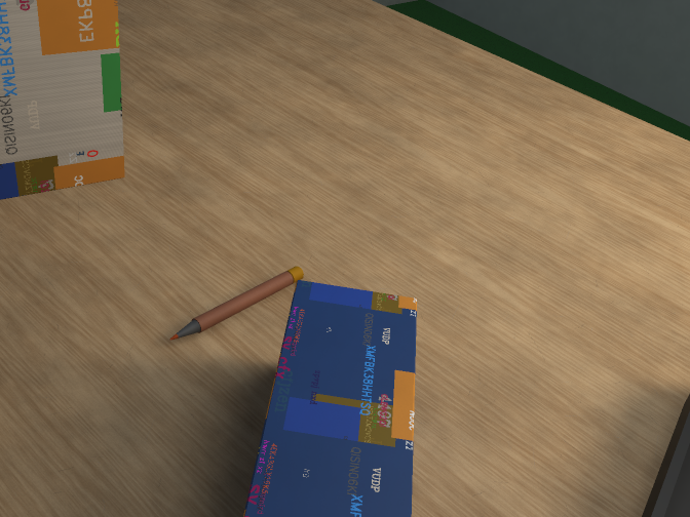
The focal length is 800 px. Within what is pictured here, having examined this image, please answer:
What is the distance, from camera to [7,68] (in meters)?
0.543

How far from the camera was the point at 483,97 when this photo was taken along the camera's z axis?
85.5cm

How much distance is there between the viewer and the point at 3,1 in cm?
51.7

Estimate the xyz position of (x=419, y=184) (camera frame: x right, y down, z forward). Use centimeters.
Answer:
(6.5, -6.4, 69.3)

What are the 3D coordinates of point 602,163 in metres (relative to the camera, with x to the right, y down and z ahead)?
(0.247, -0.091, 0.769)

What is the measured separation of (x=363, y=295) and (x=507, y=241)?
0.735 feet

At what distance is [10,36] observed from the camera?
20.94 inches

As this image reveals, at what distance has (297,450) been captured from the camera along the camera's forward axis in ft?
1.176

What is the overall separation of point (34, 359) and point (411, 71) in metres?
0.556

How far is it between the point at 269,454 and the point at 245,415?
107 mm

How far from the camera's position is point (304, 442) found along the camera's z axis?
36.3cm

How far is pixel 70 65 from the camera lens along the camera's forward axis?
22.22 inches

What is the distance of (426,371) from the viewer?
0.507 metres

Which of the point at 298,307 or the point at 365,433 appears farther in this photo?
the point at 298,307

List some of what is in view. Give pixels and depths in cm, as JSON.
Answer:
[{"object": "pen", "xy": [240, 303], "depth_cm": 52.4}]

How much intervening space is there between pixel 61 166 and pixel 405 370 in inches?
13.36
